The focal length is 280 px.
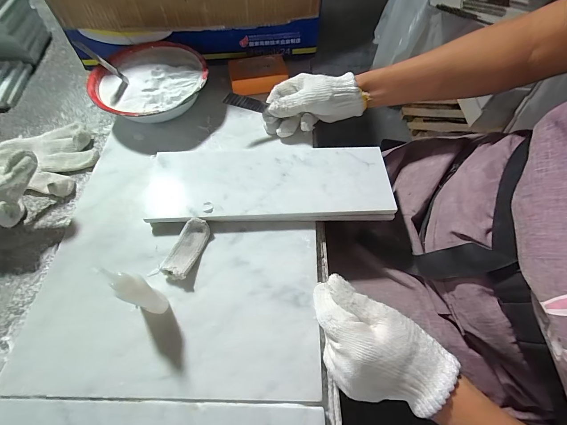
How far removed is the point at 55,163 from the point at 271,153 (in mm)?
299

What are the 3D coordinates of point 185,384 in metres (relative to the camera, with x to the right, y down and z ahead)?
(-0.092, 0.162, 0.263)

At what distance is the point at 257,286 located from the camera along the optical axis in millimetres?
310

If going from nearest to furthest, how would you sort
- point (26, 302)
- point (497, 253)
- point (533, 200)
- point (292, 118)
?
point (533, 200) < point (497, 253) < point (26, 302) < point (292, 118)

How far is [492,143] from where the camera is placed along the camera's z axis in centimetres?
36.3

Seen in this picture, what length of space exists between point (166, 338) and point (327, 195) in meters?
0.238

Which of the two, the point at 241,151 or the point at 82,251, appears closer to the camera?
the point at 82,251

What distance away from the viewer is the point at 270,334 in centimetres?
28.8

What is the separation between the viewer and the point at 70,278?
0.310 meters

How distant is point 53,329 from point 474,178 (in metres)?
0.485

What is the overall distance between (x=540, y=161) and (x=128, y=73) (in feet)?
1.628

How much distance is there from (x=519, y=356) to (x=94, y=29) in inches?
27.54

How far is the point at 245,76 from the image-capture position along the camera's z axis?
44.4 centimetres

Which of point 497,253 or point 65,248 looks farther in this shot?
point 65,248

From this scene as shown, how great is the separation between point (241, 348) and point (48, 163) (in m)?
0.362

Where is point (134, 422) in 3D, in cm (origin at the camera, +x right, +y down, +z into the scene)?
(-13.3, 18.8, 25.0)

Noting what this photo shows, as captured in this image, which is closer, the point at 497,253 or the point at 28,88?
the point at 497,253

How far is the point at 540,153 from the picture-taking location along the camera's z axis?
0.214m

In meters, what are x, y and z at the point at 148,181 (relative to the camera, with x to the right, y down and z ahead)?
(-0.178, -0.041, 0.370)

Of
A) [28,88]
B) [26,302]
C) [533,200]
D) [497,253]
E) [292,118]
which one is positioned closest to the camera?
[533,200]

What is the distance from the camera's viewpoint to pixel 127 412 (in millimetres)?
253

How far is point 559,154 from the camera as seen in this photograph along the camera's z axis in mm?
201

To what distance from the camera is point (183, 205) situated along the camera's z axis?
1.094ft
